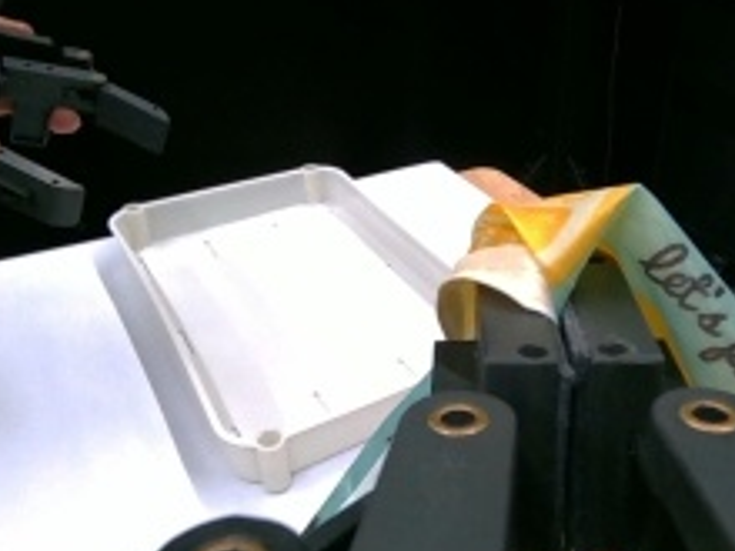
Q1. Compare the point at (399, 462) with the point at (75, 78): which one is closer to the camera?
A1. the point at (399, 462)

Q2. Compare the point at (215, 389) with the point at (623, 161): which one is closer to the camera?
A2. the point at (215, 389)

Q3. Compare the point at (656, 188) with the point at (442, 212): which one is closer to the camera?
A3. the point at (442, 212)

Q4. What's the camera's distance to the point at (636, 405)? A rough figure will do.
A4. 3 inches

